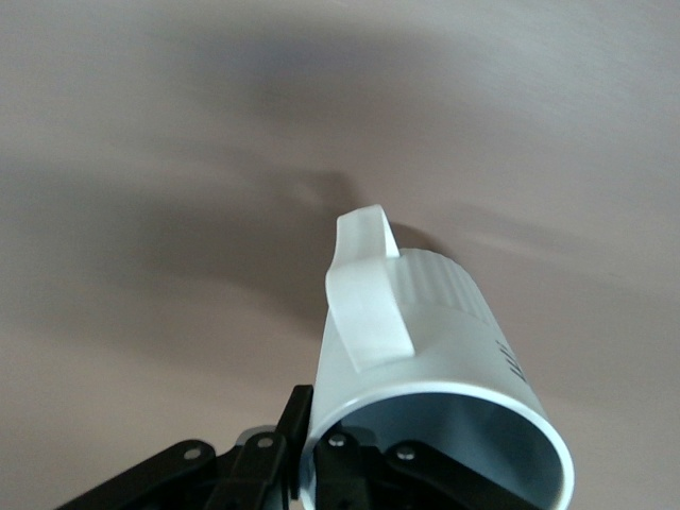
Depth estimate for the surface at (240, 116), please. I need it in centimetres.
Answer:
Seen from the camera, the surface at (240, 116) lies at a depth of 20.7 cm.
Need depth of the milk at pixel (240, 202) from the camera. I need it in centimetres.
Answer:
I can't spot any milk.
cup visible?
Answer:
yes
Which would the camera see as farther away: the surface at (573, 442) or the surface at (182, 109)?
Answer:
Of the surface at (573, 442) and the surface at (182, 109), the one sitting further away is the surface at (573, 442).
